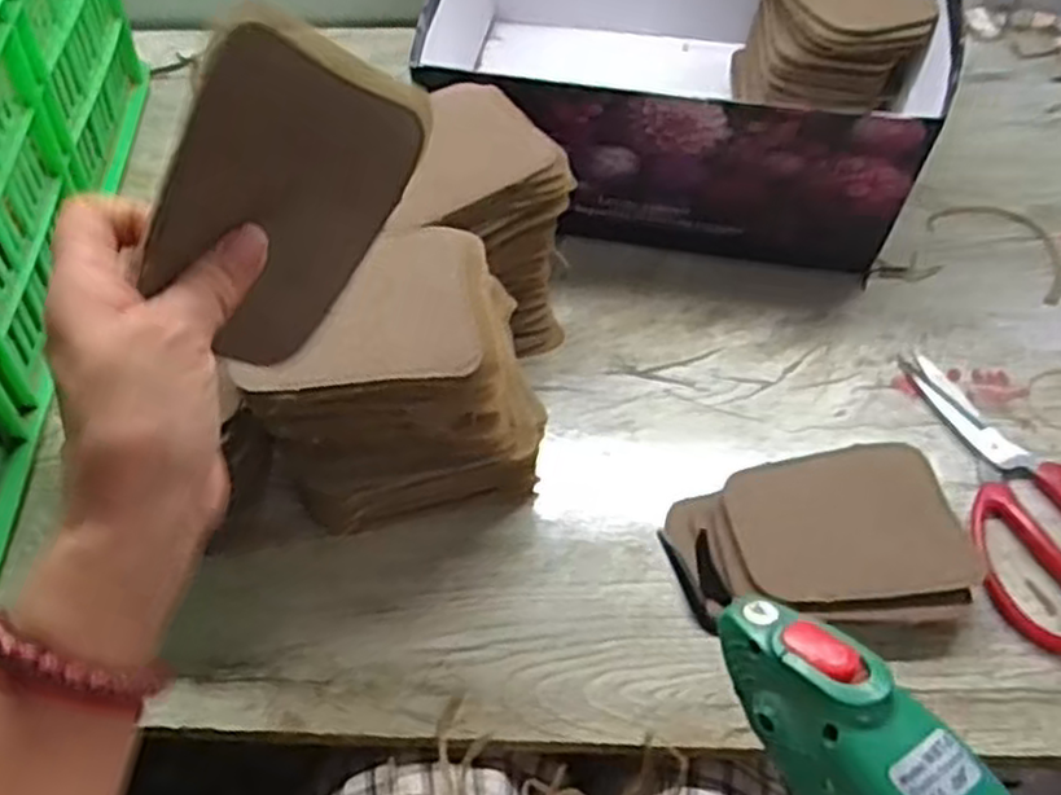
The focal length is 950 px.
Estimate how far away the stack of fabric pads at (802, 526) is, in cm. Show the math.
Edges: (662, 546), (968, 532)
True size ~ 15.6 cm
Size in pixels = sqrt((968 - 662)**2 + (546 - 532)**2) = 306 px
Distance = focal length * true size / size in pixels = 950 * 15.6 / 306 = 48.4 cm
